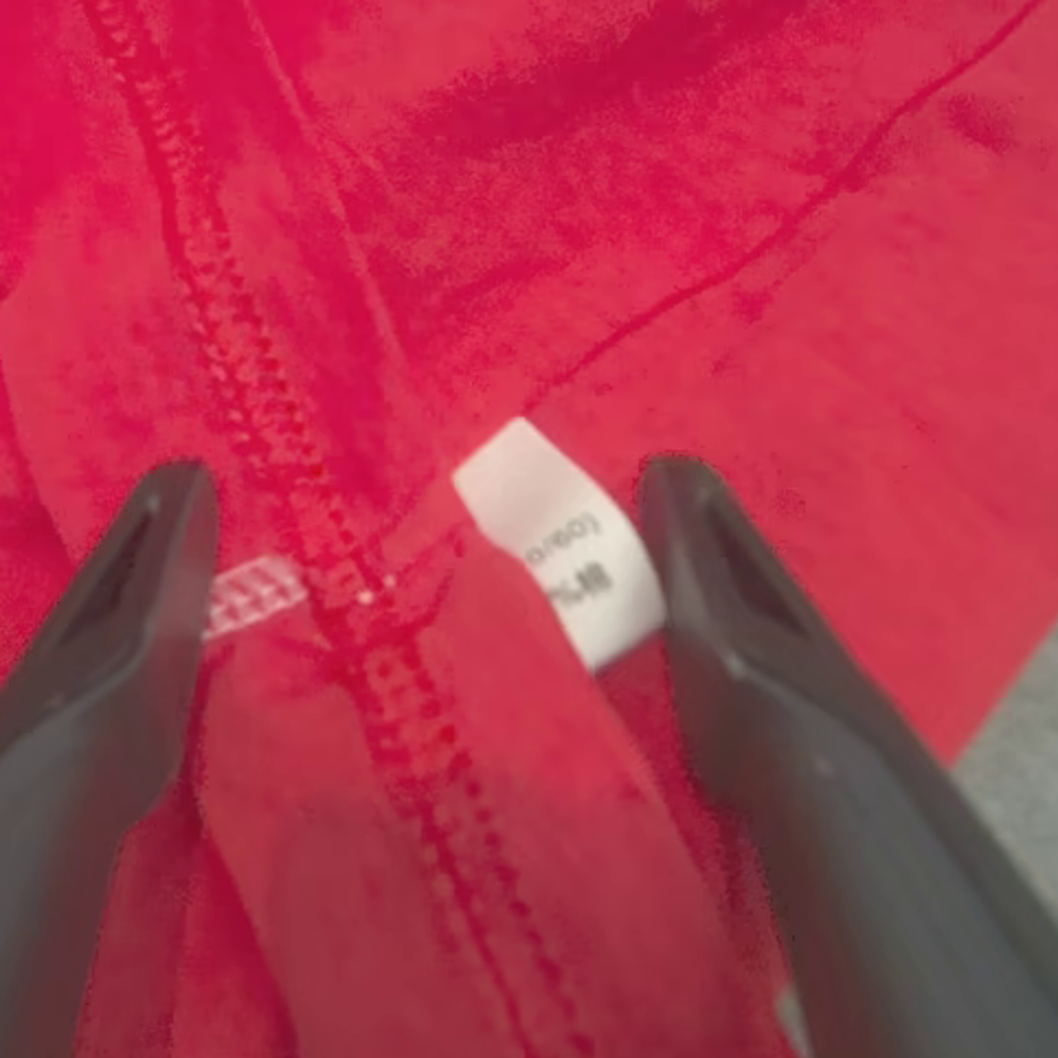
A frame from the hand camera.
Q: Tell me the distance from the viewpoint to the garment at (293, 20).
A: 0.126 metres.
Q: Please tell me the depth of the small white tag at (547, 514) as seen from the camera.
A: 0.108 metres.
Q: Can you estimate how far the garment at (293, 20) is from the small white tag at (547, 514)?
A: 0.066 metres.
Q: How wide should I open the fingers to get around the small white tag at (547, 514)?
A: 0.011 metres.
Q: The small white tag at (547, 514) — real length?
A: 0.026 metres.
